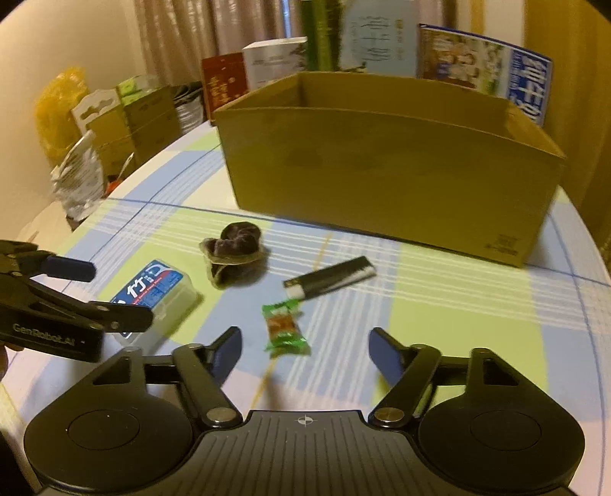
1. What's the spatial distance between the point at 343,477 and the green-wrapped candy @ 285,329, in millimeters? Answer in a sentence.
The point at 343,477 and the green-wrapped candy @ 285,329 sit about 167 mm from each other.
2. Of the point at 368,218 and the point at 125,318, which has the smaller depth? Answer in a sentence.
In the depth comparison of the point at 368,218 and the point at 125,318, the closer one is the point at 125,318.
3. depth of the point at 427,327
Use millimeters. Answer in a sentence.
In this image, the depth of the point at 427,327 is roughly 210 mm.
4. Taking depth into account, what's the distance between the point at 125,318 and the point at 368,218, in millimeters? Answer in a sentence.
Measured in 3D, the distance from the point at 125,318 to the point at 368,218 is 229 mm.
